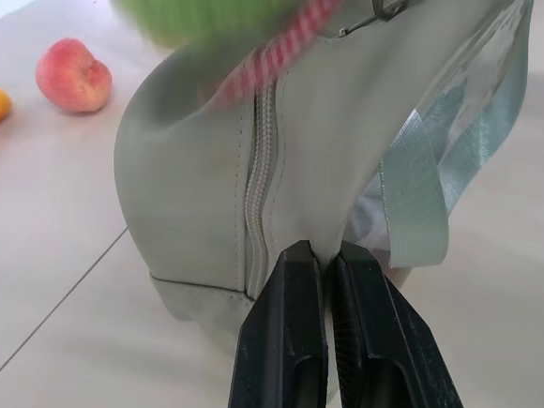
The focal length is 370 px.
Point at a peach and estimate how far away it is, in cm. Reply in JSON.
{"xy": [74, 77], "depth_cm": 31.3}
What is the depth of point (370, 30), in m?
0.086
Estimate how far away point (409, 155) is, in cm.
9.5
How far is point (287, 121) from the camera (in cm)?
9.8
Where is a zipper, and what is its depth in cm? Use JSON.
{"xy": [260, 178], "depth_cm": 10.7}
